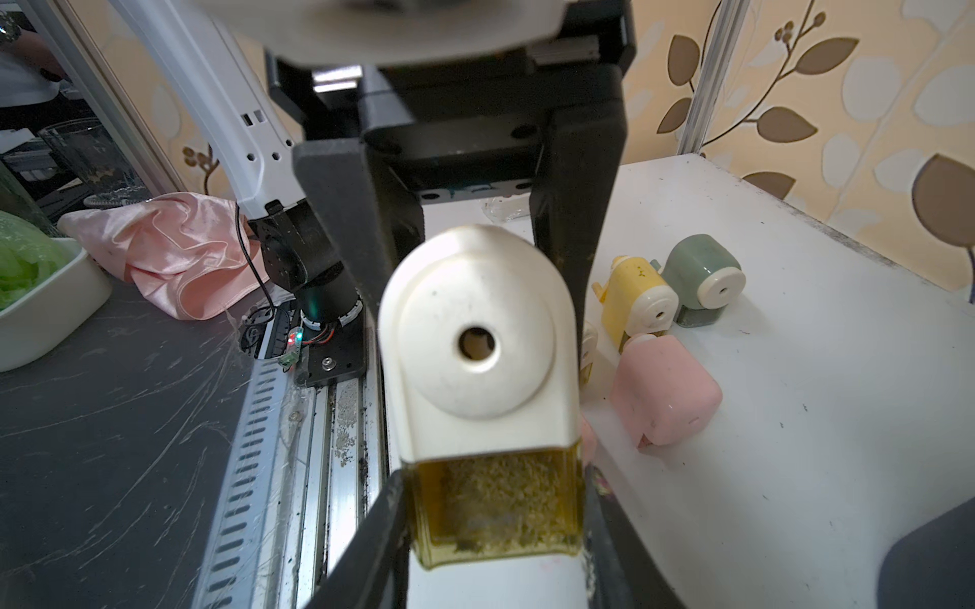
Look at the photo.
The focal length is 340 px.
true width of the pink sharpener at (665,396): 3 in.
